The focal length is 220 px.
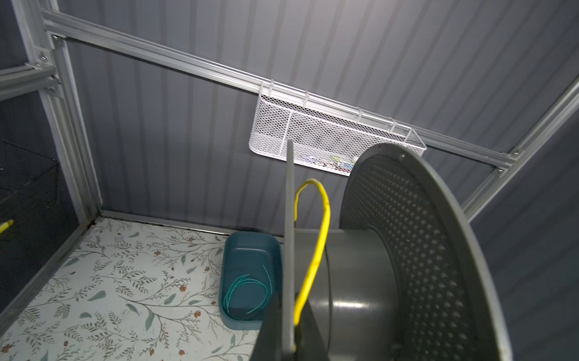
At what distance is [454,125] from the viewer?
0.604 meters

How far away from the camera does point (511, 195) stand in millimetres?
668

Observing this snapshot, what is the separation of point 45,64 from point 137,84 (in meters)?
0.150

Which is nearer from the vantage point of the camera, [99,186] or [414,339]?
[414,339]

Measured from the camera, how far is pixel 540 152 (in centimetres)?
61.8

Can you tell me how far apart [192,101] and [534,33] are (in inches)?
31.31

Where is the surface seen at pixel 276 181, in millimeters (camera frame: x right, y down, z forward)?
(-42, 4, 672)

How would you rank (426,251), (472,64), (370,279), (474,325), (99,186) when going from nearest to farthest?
(474,325), (426,251), (370,279), (472,64), (99,186)

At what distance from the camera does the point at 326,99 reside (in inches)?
21.04

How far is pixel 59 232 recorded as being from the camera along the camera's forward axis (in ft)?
1.847

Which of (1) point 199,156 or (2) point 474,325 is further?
(1) point 199,156

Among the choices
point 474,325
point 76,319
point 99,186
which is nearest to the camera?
point 474,325

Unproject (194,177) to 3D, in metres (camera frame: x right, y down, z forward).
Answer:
(-0.283, -0.007, 0.645)

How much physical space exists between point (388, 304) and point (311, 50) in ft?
1.626

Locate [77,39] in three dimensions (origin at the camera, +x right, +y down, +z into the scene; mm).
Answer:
(-437, -272, 445)

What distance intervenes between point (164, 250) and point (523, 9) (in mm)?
1010

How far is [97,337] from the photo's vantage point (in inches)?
17.07

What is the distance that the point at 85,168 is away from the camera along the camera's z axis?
0.583m

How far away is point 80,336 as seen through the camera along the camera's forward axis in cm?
42.7

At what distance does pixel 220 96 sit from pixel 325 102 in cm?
25.5

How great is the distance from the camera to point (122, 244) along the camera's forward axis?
0.592 m

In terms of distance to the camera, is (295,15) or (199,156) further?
(199,156)

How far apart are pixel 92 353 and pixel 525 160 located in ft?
3.761
